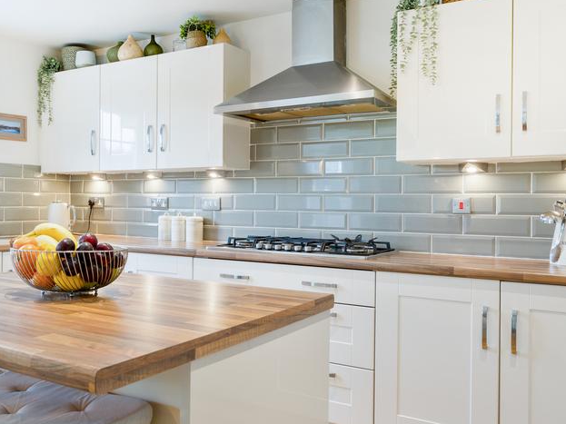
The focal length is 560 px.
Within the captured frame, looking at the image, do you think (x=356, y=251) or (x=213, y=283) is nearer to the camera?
(x=213, y=283)

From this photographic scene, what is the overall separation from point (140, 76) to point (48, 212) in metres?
1.39

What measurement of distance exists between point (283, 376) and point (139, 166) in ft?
8.76

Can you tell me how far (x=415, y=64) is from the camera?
2.90 m

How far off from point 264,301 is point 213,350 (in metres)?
0.40

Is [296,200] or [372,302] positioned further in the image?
[296,200]

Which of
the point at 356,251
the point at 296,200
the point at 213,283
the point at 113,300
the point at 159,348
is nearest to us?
the point at 159,348

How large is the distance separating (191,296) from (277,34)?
96.5 inches

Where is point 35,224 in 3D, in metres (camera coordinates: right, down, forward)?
(-1.91, 0.10, 4.16)

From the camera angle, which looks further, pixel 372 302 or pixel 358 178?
pixel 358 178

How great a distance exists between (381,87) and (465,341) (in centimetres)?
149

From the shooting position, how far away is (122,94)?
3839mm

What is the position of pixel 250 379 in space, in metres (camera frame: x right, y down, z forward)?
(-0.08, 0.38, 1.29)

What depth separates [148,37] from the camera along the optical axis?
397cm

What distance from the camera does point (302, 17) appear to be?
3330mm

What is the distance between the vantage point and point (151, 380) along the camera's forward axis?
119 cm

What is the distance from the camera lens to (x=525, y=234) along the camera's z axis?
9.80ft

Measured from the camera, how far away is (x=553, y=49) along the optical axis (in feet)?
8.57

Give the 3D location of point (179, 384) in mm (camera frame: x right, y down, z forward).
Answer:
(-212, 351, 1132)

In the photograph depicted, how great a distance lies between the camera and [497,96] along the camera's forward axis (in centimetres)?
272

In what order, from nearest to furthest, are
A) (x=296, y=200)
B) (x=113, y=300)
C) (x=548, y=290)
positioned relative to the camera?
(x=113, y=300)
(x=548, y=290)
(x=296, y=200)

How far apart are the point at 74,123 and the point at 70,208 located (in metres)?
0.78

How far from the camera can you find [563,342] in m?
2.39
